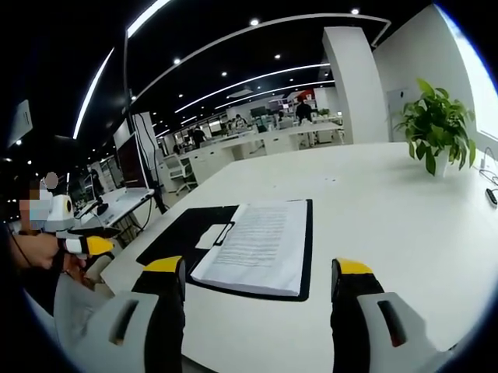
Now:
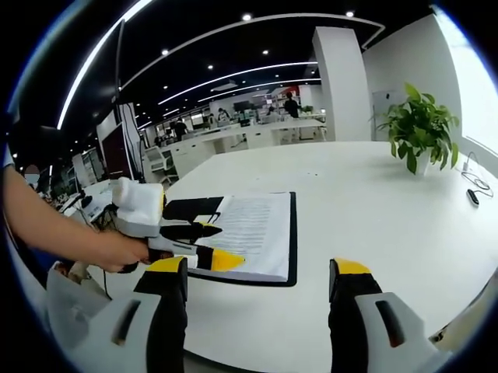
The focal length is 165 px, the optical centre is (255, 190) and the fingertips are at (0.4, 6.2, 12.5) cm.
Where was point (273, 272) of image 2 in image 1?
[285, 286]
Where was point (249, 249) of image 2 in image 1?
[261, 262]
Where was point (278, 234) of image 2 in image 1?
[293, 245]
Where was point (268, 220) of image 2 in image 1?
[283, 230]
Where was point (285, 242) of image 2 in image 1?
[298, 254]
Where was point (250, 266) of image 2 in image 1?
[262, 279]
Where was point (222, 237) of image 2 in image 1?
[234, 248]
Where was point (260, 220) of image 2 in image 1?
[274, 230]
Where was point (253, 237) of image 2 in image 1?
[266, 248]
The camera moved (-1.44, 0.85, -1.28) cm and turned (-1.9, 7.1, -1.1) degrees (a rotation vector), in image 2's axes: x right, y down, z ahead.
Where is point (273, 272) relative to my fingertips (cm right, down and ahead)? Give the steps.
Same point in image 1: (285, 286)
Lens distortion: too large to triangulate
Depth by eye ≈ 25.2 cm
Right of the camera ≈ 3.1 cm
Down from the camera ≈ 13.8 cm
Offset = (right, down, depth) − fingertips = (3.1, 13.8, 25.2) − (0.4, 6.2, 12.5) = (2.7, 7.6, 12.7) cm
If I closed now, would that point be between the fingertips? no
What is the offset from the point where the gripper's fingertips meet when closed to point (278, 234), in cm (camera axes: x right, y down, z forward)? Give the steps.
Same point in image 1: (293, 245)
Lens distortion: small
With the camera's turn undone = (293, 245) rotated by (1.9, -7.1, 1.1) degrees = (271, 238)
Parallax in x = 271 − 278 = -7 px, too small to triangulate
Depth by eye ≈ 33.8 cm
Right of the camera ≈ 4.9 cm
Down from the camera ≈ 9.3 cm
Offset = (right, down, depth) − fingertips = (4.9, 9.3, 33.8) − (0.4, 6.2, 12.5) = (4.5, 3.1, 21.3) cm
If I closed now, would that point be between the fingertips? no
